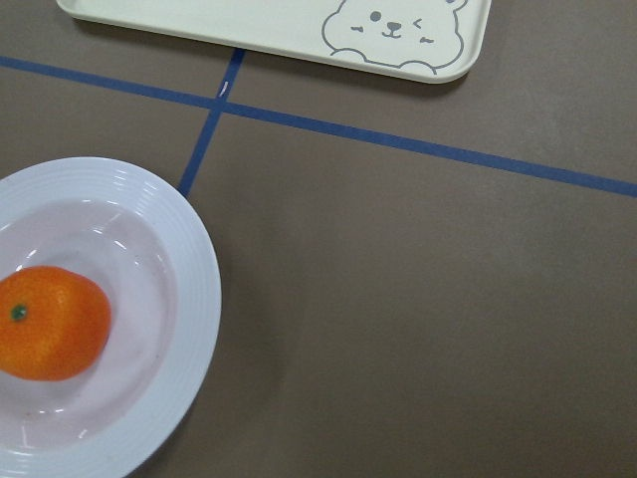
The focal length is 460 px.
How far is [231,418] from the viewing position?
0.29m

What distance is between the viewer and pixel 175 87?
381mm

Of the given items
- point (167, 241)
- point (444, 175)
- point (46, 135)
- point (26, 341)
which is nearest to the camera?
point (26, 341)

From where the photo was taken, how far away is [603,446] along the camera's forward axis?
268mm

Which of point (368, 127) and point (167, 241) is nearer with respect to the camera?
point (167, 241)

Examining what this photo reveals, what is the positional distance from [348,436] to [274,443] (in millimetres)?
47

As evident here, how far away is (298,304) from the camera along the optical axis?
1.025ft

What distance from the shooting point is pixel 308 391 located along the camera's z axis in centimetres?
29.4

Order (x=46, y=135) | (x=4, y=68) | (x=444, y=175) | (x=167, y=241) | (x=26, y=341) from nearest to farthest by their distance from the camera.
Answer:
1. (x=26, y=341)
2. (x=167, y=241)
3. (x=444, y=175)
4. (x=46, y=135)
5. (x=4, y=68)

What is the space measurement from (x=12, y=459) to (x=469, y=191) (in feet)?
1.09

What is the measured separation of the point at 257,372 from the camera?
30.1cm

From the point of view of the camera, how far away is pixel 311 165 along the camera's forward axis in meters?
0.34

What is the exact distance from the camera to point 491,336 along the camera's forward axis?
0.29 m

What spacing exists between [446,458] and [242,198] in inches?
8.64

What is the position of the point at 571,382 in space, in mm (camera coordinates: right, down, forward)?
(154, 89, 281)

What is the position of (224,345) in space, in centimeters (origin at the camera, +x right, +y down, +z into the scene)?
(-6.4, 7.2, 30.9)

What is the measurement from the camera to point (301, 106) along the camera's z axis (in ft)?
1.19

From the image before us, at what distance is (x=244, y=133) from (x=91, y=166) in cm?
11.2

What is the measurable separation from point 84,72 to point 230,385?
29.6cm

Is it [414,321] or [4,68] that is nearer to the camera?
[414,321]

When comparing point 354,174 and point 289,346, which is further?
point 354,174

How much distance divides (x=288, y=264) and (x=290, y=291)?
0.063 ft

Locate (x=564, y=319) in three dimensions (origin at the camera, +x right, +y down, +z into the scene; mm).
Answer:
(156, 52, 293)
